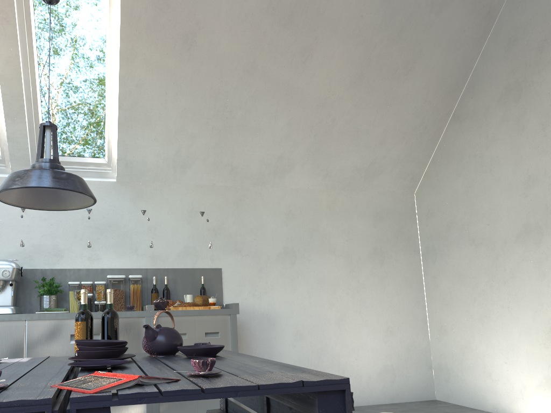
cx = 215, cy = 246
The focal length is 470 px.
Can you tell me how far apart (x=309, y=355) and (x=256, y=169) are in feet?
6.67

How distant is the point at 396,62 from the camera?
451 centimetres

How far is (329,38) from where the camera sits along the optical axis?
424 centimetres

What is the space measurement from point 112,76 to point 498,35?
3610 mm

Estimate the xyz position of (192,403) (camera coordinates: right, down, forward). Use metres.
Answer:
(-0.22, 1.35, 4.05)

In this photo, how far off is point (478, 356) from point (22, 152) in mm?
4797

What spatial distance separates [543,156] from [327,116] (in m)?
1.89

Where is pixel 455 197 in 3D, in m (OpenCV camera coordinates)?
(2.51, -0.52, 4.95)

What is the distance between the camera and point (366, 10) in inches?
163

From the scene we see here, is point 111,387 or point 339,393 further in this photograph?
point 339,393

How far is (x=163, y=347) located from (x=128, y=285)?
2362 mm

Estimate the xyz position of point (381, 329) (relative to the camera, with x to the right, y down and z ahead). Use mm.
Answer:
(1807, 921, 5201)

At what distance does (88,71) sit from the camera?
419 cm

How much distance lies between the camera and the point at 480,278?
4619 millimetres

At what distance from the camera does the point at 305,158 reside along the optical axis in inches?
196

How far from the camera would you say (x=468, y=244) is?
4767mm

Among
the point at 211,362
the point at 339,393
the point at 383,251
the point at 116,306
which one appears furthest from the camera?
the point at 383,251

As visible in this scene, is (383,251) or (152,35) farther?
(383,251)

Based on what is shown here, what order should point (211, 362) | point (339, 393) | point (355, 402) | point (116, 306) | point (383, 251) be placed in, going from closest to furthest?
point (339, 393) → point (211, 362) → point (116, 306) → point (355, 402) → point (383, 251)

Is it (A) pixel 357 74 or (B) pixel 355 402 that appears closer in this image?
(A) pixel 357 74

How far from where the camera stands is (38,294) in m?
4.38

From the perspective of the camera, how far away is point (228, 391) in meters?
1.26

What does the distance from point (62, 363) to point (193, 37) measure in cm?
303
